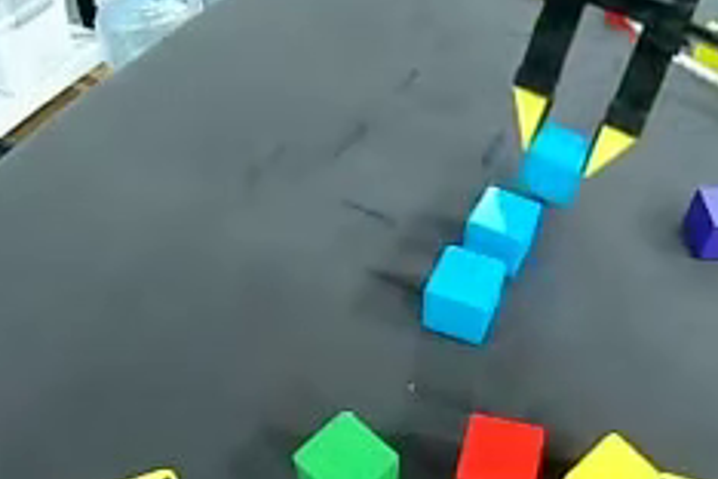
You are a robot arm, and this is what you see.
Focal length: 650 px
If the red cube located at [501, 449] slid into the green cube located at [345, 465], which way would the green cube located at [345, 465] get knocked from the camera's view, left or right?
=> left
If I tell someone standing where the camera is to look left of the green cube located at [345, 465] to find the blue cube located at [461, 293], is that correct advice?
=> no
